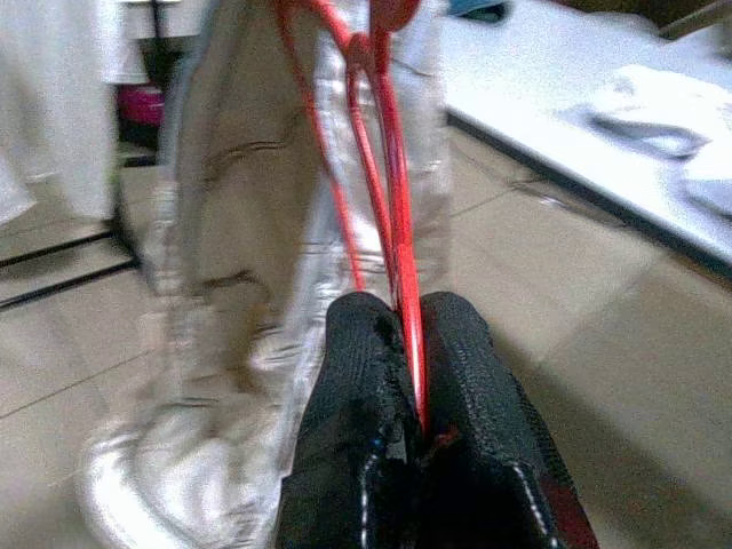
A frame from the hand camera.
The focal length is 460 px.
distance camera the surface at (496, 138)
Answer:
Approximately 40.2 centimeters.
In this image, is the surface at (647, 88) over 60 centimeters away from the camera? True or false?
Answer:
False.
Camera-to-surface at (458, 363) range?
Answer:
Approximately 6.8 centimeters.
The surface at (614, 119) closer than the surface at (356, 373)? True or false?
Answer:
False.
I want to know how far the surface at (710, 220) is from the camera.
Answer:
Approximately 33.2 centimeters.
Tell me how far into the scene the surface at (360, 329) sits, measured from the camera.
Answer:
Approximately 7.4 centimeters.
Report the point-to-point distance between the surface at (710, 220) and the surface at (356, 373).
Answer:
Approximately 36.8 centimeters.
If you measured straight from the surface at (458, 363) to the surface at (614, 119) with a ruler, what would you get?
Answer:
Approximately 45.5 centimeters.
